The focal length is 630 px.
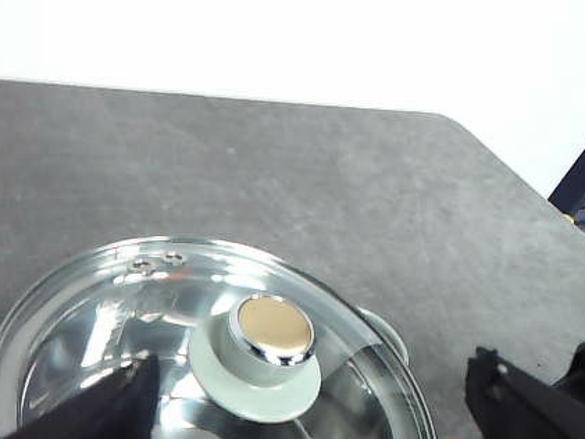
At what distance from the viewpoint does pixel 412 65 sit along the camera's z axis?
1104 millimetres

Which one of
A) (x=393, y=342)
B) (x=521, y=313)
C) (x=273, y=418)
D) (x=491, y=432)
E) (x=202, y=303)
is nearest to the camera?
(x=491, y=432)

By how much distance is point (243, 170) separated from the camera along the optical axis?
78.7cm

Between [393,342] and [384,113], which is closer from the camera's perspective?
[393,342]

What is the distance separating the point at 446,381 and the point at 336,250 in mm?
194

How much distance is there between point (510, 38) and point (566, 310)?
1.956 feet

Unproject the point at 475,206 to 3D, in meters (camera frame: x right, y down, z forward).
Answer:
(0.281, -0.020, 0.960)

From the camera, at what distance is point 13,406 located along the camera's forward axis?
0.968 feet

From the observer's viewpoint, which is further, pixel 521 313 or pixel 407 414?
pixel 521 313

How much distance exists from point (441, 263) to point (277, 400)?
20.96 inches

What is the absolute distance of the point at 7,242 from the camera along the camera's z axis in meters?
0.549

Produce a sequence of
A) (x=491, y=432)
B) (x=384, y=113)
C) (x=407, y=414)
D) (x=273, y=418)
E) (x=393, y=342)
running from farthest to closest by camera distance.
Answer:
(x=384, y=113) → (x=393, y=342) → (x=407, y=414) → (x=273, y=418) → (x=491, y=432)

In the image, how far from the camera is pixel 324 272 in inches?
27.01

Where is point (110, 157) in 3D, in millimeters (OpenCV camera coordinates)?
(-198, -67, 701)

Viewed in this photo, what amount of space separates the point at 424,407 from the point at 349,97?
0.767m

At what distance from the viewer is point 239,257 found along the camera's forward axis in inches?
16.57

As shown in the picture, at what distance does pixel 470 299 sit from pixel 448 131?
495 mm

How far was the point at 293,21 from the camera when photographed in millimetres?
906

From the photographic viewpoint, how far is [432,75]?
1150 mm

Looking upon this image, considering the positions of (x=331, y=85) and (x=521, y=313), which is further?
(x=331, y=85)

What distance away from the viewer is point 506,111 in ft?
4.486

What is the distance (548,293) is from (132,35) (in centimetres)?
62.8

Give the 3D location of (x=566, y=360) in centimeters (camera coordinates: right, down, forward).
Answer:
(32.1, 16.6, 72.7)
